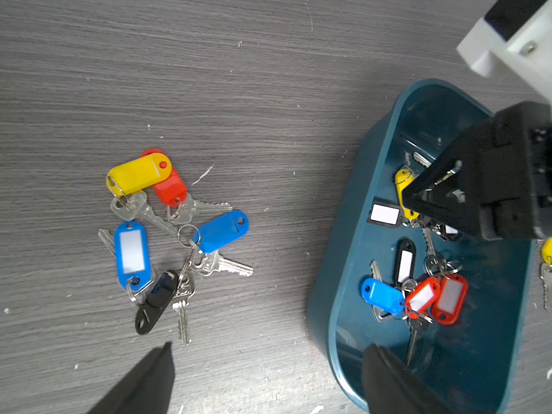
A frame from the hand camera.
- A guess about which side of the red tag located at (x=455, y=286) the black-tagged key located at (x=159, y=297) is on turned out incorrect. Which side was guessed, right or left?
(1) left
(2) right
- 2
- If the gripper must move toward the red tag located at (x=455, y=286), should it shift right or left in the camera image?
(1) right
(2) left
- 1
